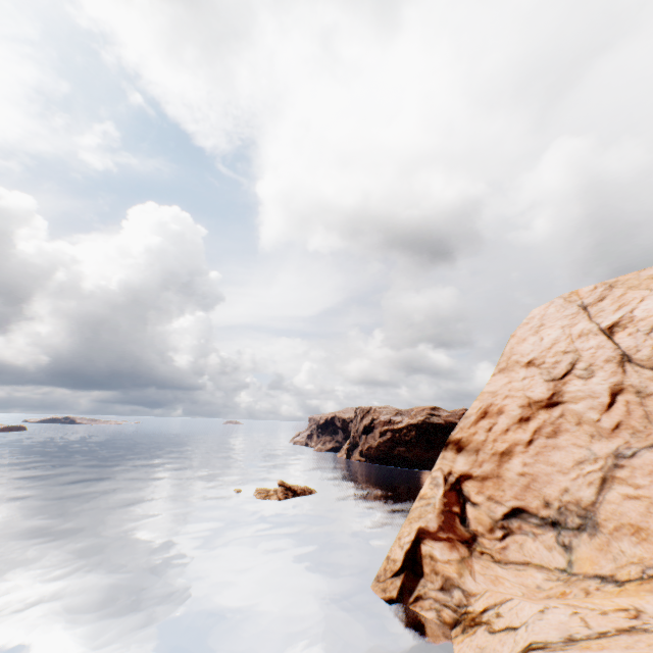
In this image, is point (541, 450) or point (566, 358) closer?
point (541, 450)

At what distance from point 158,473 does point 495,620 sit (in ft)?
215

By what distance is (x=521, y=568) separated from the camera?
24547 millimetres

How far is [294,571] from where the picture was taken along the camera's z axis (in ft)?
91.6

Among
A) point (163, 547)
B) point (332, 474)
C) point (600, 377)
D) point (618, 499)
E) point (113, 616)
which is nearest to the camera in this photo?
point (113, 616)

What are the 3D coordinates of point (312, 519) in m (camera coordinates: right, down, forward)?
(-1.75, 24.54, 41.44)

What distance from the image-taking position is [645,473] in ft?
73.3

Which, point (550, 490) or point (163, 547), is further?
point (163, 547)

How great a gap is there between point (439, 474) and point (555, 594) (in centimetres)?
1228

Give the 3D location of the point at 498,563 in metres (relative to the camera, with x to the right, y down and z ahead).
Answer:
(13.31, 18.37, 25.28)

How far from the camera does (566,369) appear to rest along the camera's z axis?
103ft

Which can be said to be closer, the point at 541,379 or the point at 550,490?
the point at 550,490

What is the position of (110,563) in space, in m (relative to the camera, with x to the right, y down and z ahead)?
(-18.63, 20.48, 28.19)

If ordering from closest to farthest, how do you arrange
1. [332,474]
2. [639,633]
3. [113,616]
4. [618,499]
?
[639,633] → [113,616] → [618,499] → [332,474]

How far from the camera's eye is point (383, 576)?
84.4ft

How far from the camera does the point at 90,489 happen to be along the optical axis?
52.5 m

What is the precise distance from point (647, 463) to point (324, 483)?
166ft

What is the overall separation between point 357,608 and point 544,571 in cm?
1395

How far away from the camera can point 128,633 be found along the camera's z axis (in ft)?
64.6

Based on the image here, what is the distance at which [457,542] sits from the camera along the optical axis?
26656 mm

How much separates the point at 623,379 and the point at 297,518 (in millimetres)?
37752

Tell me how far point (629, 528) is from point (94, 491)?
213ft

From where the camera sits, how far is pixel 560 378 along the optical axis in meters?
31.5
